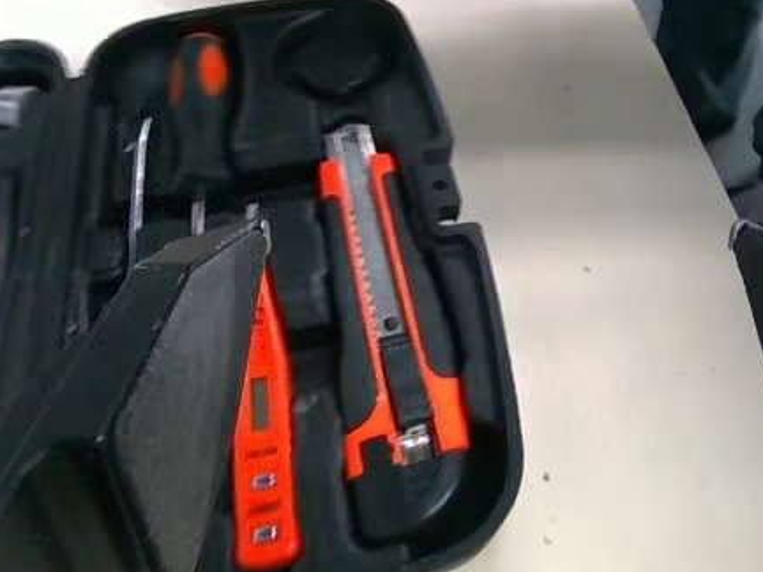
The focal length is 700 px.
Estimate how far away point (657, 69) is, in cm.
32.7
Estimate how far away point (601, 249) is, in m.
0.266
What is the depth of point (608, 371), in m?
0.237
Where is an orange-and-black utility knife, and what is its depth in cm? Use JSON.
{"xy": [401, 389], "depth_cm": 21.4}
